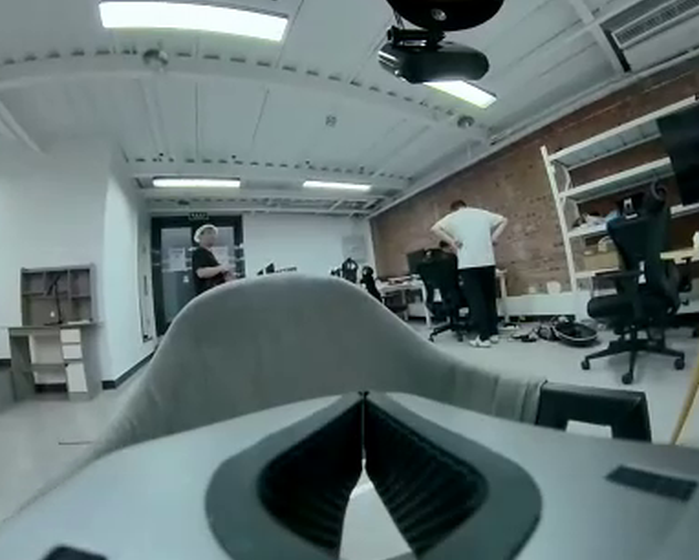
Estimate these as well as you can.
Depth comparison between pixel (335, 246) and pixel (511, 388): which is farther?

Pixel (335, 246).

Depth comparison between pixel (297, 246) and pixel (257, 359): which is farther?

Pixel (297, 246).

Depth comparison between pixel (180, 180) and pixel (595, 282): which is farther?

Pixel (180, 180).

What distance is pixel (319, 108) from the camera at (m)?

2.83 m.

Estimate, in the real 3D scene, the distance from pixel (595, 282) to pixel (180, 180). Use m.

5.20 m.

